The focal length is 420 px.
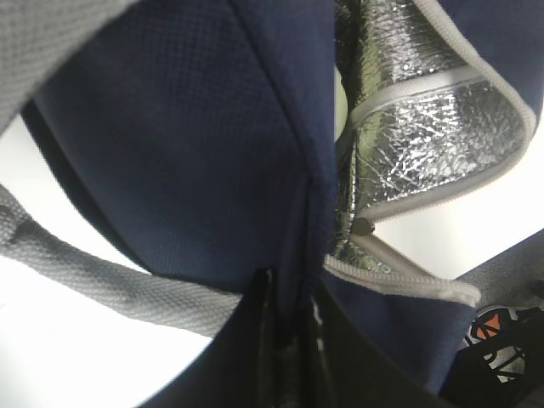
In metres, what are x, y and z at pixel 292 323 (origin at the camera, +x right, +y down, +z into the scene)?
(0.005, 0.031, 0.099)

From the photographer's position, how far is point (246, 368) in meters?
0.072

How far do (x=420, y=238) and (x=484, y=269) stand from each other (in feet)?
0.342

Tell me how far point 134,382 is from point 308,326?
0.303 meters

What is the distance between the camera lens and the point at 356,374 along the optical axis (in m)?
0.070

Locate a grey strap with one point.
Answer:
(111, 286)

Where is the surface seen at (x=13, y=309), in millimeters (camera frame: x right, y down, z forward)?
(-182, 84, 297)

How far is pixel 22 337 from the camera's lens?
30.3 cm

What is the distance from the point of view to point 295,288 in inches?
4.00

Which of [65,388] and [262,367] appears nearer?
[262,367]

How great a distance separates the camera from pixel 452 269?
41.3 cm

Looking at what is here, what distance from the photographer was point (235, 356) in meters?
0.076

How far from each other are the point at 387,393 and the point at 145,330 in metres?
0.302

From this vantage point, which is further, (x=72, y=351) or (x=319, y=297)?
(x=72, y=351)

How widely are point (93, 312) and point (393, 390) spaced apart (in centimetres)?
30.0

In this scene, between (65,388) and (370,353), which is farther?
(65,388)

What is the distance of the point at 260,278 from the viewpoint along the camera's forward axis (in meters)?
0.109

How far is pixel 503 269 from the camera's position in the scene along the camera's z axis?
0.455 meters
